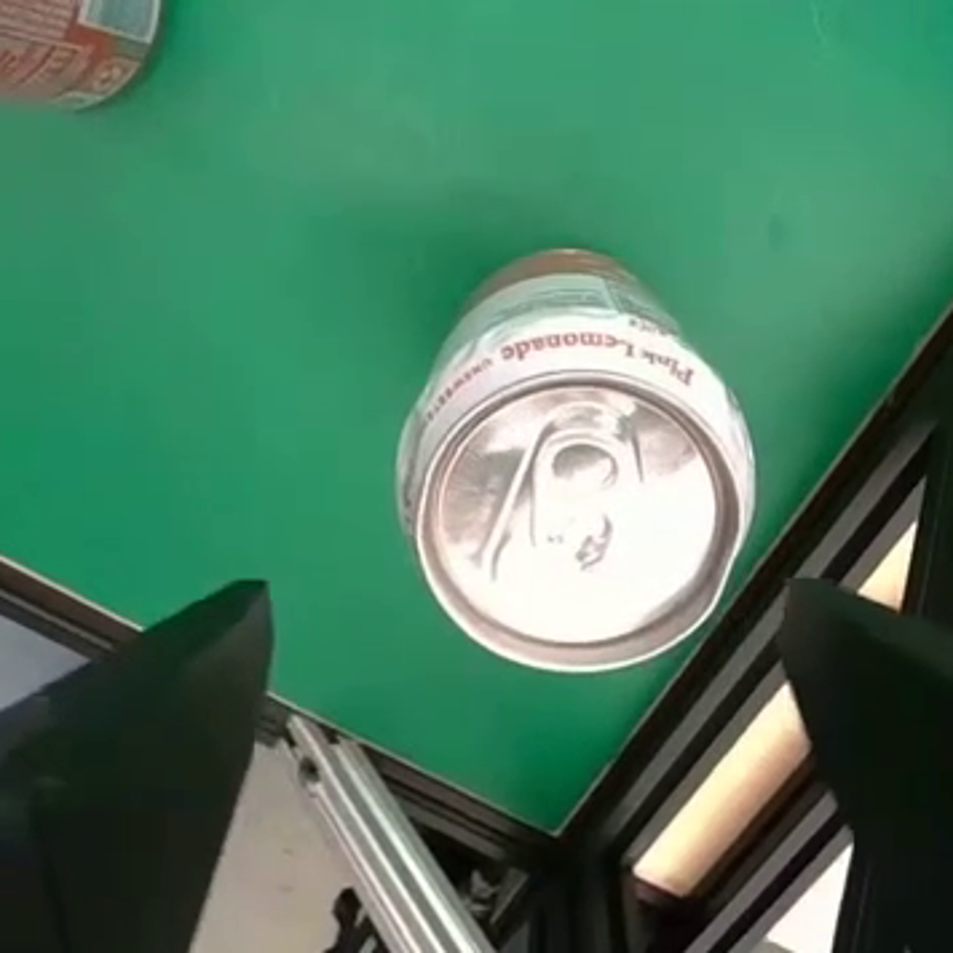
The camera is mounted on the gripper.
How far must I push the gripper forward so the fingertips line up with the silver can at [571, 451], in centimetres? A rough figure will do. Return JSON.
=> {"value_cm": 4}
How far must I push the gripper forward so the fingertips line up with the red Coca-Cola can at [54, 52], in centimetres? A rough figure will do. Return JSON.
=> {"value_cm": 12}
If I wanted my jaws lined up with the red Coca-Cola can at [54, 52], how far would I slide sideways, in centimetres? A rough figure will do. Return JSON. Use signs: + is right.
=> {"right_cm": -10}
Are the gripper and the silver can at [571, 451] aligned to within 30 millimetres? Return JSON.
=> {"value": true}
